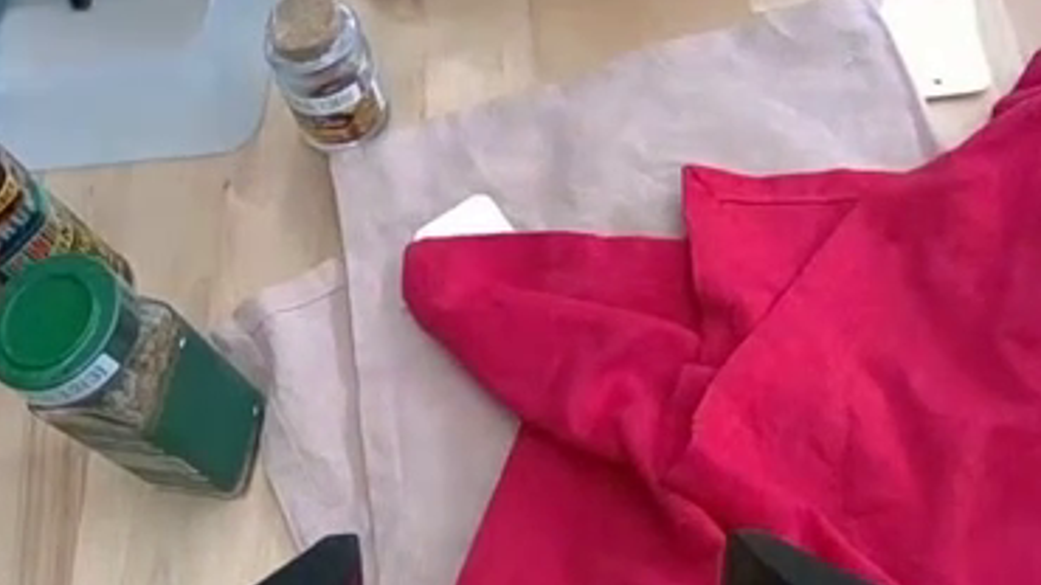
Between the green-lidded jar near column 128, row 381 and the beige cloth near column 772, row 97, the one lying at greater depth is the beige cloth.
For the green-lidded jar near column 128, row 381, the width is 50 mm.
